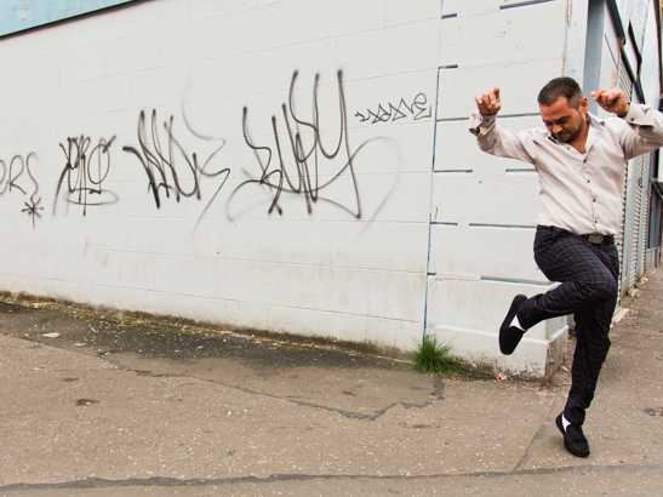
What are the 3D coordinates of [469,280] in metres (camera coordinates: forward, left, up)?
(4.53, -0.99, -0.23)

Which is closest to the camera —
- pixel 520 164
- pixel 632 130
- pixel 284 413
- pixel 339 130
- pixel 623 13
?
pixel 632 130

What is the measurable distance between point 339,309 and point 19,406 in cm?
246

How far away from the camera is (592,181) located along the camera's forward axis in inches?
118

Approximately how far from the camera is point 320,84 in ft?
16.9

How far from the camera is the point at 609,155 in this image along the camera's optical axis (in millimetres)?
2975

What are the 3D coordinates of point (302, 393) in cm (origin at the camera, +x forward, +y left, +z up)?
(400, 19, -93)

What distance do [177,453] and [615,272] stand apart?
2311mm

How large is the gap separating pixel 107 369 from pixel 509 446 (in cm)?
285

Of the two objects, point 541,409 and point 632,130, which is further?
point 541,409

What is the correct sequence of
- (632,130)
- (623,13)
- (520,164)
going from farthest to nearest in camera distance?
(623,13)
(520,164)
(632,130)

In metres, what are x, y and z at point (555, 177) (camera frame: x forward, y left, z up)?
(3.08, -1.09, 0.34)

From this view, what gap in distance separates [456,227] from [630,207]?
17.2ft

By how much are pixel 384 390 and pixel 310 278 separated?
1440 millimetres

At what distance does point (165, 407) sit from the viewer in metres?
3.68

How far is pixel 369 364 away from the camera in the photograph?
470 cm

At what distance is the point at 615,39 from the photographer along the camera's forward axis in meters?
6.56

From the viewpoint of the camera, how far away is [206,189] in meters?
5.88

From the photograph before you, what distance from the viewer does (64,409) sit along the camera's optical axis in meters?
3.63

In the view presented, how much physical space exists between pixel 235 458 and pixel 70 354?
8.23 feet

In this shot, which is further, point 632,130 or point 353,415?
point 353,415

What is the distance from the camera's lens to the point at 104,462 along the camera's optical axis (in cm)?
291

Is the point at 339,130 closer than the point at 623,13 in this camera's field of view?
Yes
